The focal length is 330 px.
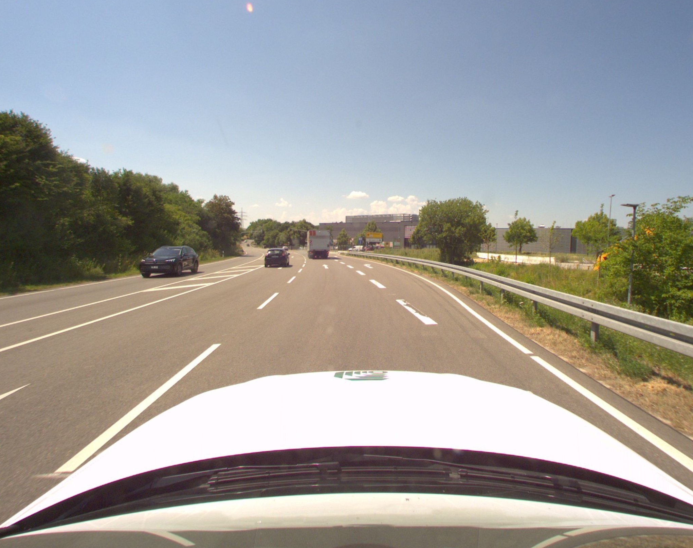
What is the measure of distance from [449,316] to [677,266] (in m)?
12.5

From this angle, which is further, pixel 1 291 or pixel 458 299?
pixel 1 291

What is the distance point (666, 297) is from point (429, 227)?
2477cm

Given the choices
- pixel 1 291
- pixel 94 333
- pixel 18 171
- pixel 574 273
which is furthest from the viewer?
pixel 574 273

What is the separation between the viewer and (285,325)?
6718mm

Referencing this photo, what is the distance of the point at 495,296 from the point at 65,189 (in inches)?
780

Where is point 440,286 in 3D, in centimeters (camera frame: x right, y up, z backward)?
(366, -46, -1272)

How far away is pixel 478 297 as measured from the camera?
9.54 meters

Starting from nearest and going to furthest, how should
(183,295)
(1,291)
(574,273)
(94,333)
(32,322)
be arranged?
(94,333)
(32,322)
(183,295)
(1,291)
(574,273)

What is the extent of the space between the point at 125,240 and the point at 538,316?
99.2 ft

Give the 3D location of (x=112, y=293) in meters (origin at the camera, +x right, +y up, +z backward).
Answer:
(-8.10, -0.62, -11.84)

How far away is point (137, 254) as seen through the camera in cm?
2680

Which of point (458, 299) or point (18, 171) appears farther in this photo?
point (18, 171)

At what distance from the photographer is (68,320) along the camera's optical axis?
729 cm

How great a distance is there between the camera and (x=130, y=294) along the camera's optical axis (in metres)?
11.3

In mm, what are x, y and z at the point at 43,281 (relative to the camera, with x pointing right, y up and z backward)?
(-13653, -299, -15435)

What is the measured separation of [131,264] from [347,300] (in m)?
20.7

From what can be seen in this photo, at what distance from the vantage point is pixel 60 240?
19674 mm

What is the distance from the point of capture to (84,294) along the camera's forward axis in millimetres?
11455

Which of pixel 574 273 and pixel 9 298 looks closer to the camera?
pixel 9 298

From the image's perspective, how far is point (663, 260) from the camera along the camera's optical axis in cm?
1373

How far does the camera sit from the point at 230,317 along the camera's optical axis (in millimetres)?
7403

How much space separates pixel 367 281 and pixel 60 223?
18343mm
